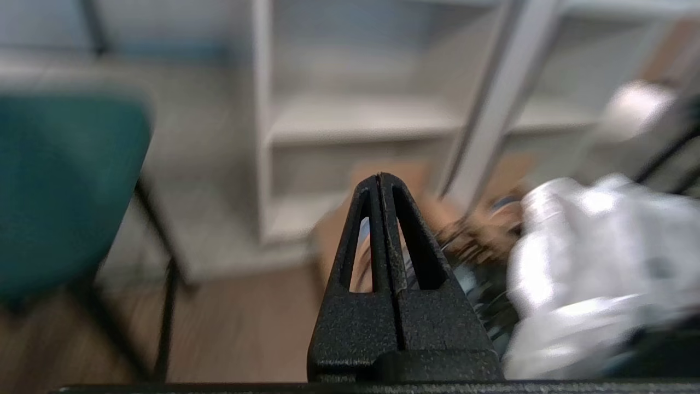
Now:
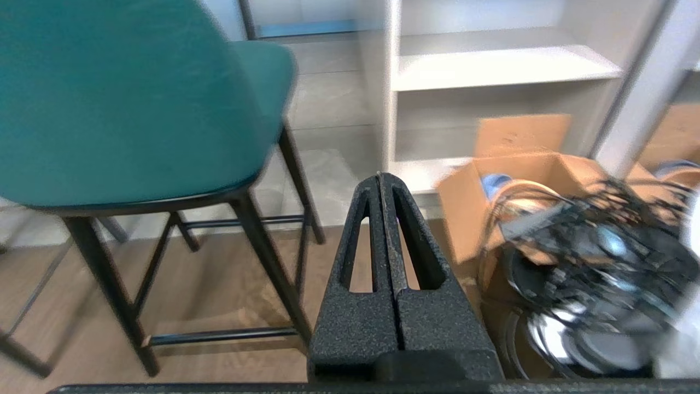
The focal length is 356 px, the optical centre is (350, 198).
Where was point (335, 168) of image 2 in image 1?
[206, 213]
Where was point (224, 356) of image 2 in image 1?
out of view
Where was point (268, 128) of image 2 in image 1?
[106, 211]
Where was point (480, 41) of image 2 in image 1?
[347, 92]
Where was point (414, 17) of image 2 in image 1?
[284, 64]
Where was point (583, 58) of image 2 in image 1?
[434, 115]
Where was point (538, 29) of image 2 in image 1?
[397, 84]
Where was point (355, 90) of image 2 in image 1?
[227, 125]
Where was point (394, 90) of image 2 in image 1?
[264, 142]
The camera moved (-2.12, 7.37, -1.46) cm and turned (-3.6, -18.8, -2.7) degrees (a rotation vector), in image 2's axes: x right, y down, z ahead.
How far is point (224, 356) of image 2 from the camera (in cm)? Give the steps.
Same point in image 1: out of view, so can't triangulate
Depth by eye ≈ 86.9 cm
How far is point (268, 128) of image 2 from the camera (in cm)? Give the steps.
Same point in image 1: (106, 211)
Lens distortion: small
With the camera's turn undone = (106, 211) rotated by (3.6, 18.8, 2.7) degrees = (251, 181)
Parallax in y = 181 − 128 = 53 px
Pixels from centre = 181 − 198 = -17 px
Depth = (focal length × move down − pixels from centre × move ahead) / parallax = (356 × 7.37 − (-17) × (-1.46)) / 53 = (2623.72 − 24.82) / 53 = 2598.9 / 53 = 49.0 cm
